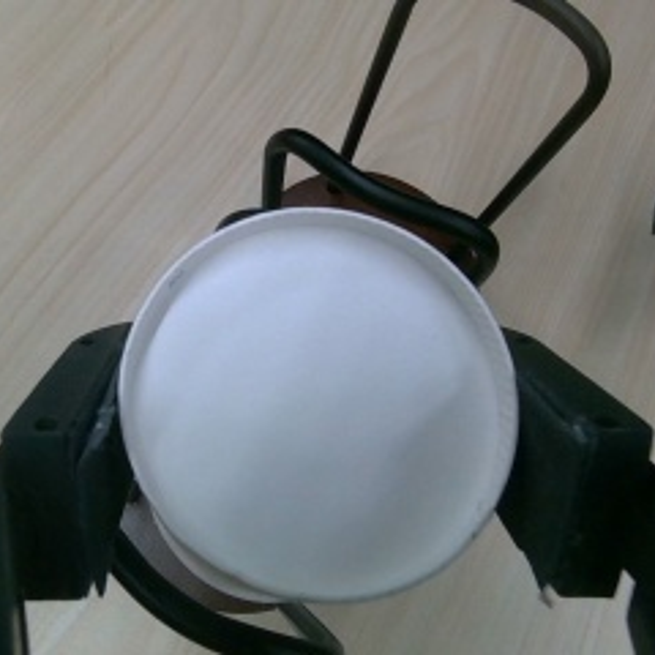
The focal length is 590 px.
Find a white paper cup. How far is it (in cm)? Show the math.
Pixel: (317, 388)
Edges: (121, 403), (514, 403)
Size in pixels = 514 - 121 = 393 px
Real size ~ 5.2 cm
Depth = focal length * real size / size in pixels = 590 * 5.2 / 393 = 7.8 cm
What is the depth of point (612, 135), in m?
0.314
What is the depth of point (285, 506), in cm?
7.7
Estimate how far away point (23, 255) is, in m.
0.275
